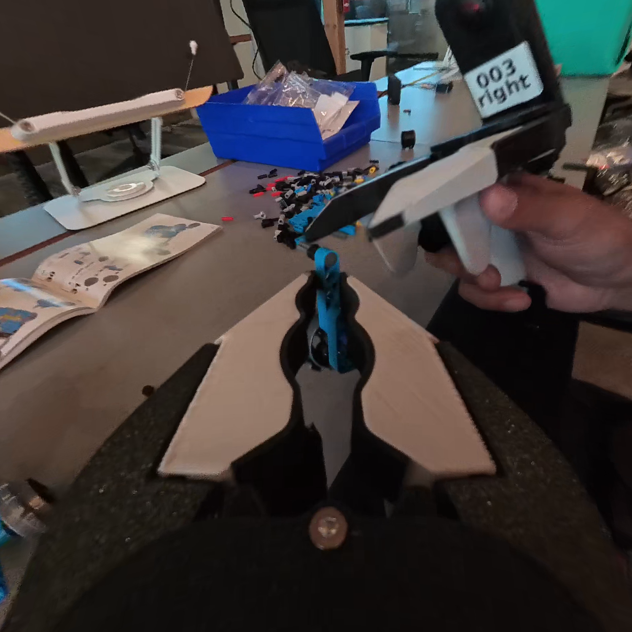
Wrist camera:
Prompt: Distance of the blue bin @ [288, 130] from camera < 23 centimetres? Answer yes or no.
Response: No.

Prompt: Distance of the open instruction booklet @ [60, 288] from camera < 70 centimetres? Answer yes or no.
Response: Yes.

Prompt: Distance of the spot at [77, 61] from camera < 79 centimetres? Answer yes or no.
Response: Yes.

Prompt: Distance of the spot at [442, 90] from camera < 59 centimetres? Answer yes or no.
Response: No.

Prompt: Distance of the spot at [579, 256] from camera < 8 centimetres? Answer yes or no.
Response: No.

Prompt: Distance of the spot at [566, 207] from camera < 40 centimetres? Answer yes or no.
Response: Yes.

